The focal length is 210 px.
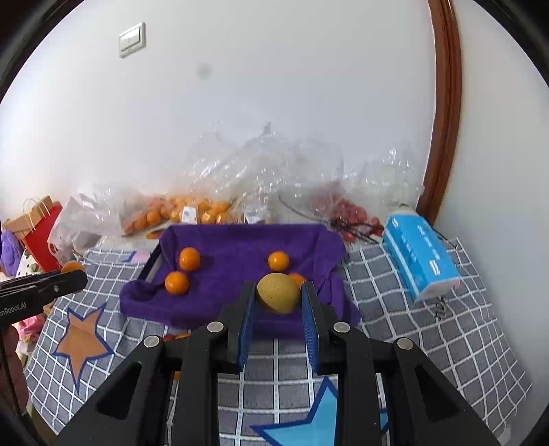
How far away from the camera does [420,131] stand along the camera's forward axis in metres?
0.420

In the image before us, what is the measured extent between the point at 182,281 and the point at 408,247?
37.0 cm

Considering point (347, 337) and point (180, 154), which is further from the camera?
point (180, 154)

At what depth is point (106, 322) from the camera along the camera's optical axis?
256mm

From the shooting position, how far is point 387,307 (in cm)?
27.3

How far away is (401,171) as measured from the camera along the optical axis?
0.391 metres

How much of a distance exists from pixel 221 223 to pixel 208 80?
33.6 centimetres

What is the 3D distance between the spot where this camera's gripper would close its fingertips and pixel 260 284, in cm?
2.0

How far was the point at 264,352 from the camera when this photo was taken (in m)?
0.246

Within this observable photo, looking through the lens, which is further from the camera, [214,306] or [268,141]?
[268,141]

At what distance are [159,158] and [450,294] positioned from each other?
0.733 metres

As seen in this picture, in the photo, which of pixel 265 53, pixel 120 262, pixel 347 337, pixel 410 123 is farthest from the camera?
pixel 410 123

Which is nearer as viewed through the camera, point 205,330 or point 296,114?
point 205,330

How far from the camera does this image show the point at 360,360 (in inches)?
2.22

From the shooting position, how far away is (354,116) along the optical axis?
41.8 cm

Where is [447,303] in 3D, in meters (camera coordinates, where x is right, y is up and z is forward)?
(0.288, -0.118, 0.261)

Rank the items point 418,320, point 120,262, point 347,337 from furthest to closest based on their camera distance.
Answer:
point 120,262 → point 418,320 → point 347,337

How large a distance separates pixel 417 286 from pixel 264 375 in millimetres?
254

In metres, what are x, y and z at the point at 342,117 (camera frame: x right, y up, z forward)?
(0.150, 0.269, 0.423)

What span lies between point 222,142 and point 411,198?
0.473 m

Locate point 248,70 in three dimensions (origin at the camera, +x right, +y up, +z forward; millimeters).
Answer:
(-65, 357, 358)

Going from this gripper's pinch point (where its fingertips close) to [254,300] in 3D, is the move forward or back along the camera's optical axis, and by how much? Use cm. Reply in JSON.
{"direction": "back", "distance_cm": 2.2}

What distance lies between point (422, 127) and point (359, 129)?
0.191 m

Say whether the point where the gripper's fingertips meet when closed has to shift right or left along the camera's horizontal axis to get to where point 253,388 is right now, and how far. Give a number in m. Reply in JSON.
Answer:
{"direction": "left", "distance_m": 0.031}

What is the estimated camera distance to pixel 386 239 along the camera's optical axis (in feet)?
1.207

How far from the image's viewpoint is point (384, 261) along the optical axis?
338 mm

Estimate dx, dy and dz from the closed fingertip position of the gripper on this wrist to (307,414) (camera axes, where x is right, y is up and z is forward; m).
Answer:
(0.032, -0.170, 0.046)
